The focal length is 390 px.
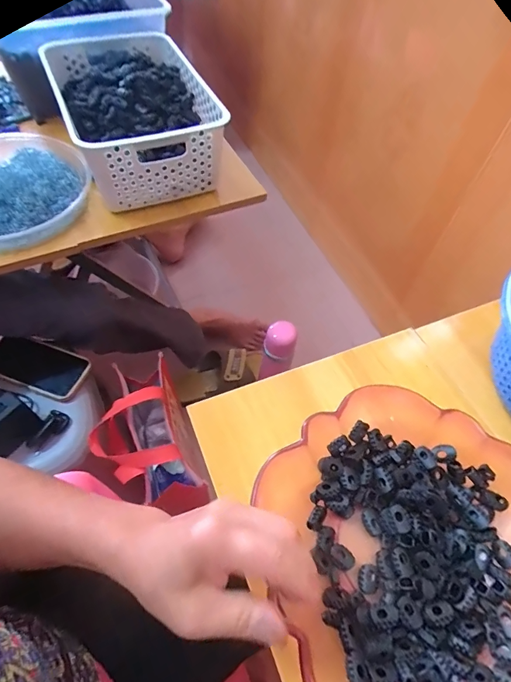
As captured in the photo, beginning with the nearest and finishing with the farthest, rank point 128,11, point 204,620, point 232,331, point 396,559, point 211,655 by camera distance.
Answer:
point 204,620, point 396,559, point 211,655, point 128,11, point 232,331

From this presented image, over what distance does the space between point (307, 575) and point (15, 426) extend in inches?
19.54

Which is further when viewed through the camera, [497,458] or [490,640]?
[497,458]

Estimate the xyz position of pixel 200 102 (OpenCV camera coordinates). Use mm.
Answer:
(-80, -347, 565)

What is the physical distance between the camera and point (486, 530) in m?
0.338

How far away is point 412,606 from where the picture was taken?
30.4 cm

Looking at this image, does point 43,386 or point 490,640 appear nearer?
point 490,640

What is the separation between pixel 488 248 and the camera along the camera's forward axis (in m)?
0.739

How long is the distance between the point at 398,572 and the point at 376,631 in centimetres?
4.5

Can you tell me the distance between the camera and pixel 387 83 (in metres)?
0.855

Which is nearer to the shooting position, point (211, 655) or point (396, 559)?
point (396, 559)

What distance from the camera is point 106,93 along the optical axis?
528mm

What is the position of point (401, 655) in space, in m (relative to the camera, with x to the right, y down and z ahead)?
(0.109, 0.234, 0.289)

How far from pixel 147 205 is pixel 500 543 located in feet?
1.863

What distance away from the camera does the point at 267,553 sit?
223 millimetres

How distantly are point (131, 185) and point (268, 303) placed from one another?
0.775m

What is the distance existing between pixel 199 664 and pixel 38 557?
24.8cm

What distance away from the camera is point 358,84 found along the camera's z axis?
2.879ft

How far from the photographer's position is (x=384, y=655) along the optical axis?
0.946 ft

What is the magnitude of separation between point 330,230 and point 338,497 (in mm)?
1055

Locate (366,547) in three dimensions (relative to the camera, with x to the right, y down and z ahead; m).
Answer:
(0.100, 0.185, 0.349)

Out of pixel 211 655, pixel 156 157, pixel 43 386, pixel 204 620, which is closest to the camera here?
pixel 204 620

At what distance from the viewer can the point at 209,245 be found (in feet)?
3.866
